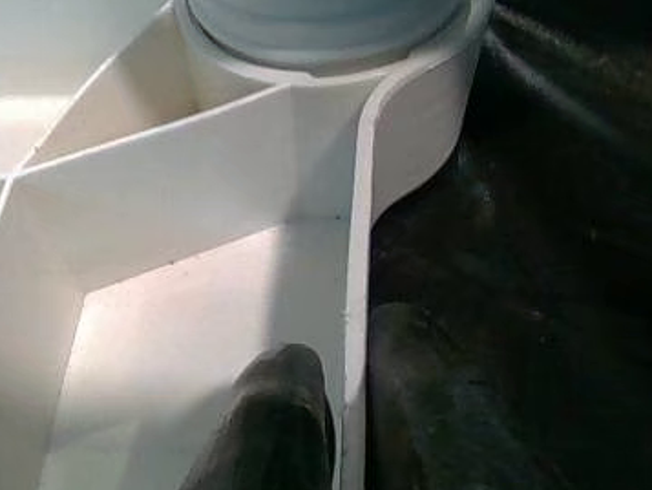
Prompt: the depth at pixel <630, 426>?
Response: ~12.1 cm.

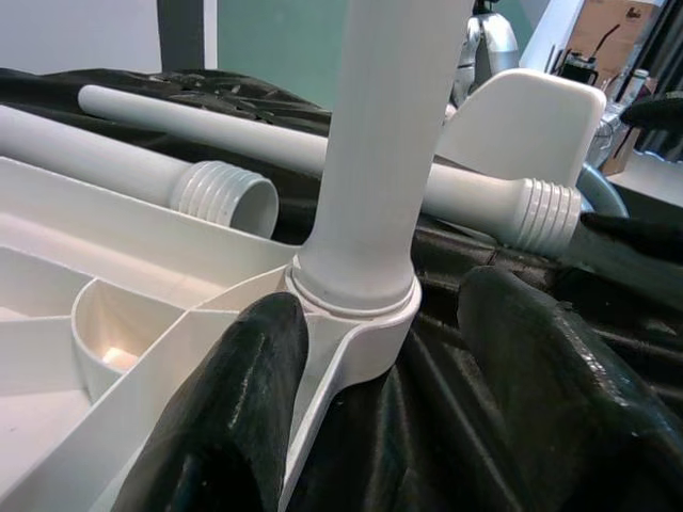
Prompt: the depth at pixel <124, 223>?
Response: ~24.1 cm.

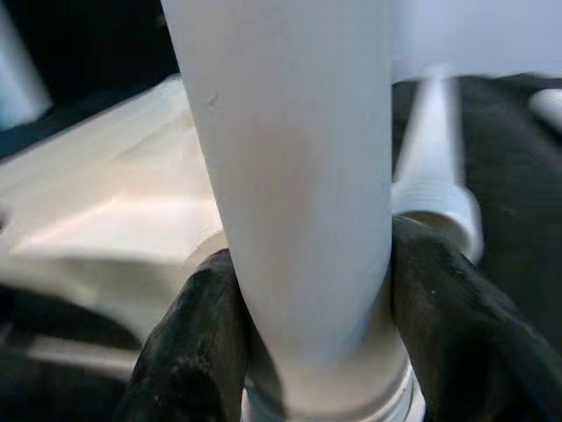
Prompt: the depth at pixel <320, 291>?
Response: ~6.6 cm.

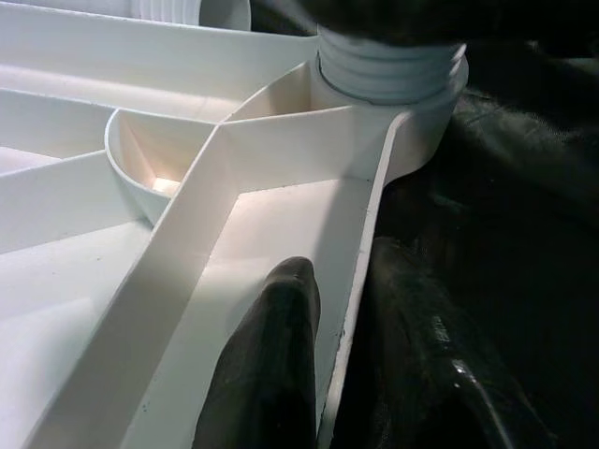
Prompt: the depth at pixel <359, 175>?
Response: ~15.3 cm.

